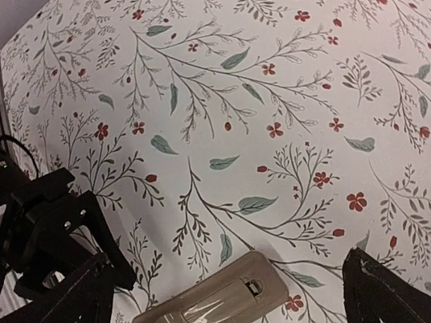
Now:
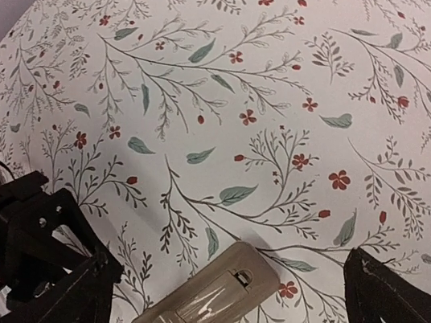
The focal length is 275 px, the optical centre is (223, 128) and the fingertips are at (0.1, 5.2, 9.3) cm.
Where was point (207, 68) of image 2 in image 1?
[238, 76]
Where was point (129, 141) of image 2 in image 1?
[153, 138]
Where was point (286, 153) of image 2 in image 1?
[309, 170]
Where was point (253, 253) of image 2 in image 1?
[266, 264]
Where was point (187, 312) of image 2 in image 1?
[193, 314]
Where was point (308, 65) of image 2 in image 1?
[338, 86]
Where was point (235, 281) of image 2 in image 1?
[245, 290]
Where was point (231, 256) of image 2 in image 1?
[244, 265]
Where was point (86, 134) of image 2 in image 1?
[108, 126]
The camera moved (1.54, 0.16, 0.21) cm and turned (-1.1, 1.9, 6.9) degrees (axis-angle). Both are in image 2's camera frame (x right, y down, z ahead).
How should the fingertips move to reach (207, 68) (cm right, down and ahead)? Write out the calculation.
Same point in image 1: (238, 76)
Lens distortion: too large to triangulate
Estimated depth ≈ 25.9 cm
Right of the camera = (x - centre x) * depth / focal length = (207 - 223) * 25.9 / 275 = -1.5 cm
Down from the camera = (y - centre y) * depth / focal length = (68 - 128) * 25.9 / 275 = -5.7 cm
Offset = (right, down, depth) - fingertips = (-1.5, -5.7, 25.9) - (0.1, 5.2, 9.3) = (-1.6, -10.9, 16.6) cm
Between the fingers? no
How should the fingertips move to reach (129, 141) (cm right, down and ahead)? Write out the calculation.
Same point in image 1: (153, 138)
Lens distortion: too large to triangulate
Estimated depth ≈ 25.3 cm
Right of the camera ≈ -9.0 cm
Down from the camera ≈ 1.2 cm
Offset = (right, down, depth) - fingertips = (-9.0, 1.2, 25.3) - (0.1, 5.2, 9.3) = (-9.1, -4.0, 16.0) cm
Between the fingers? no
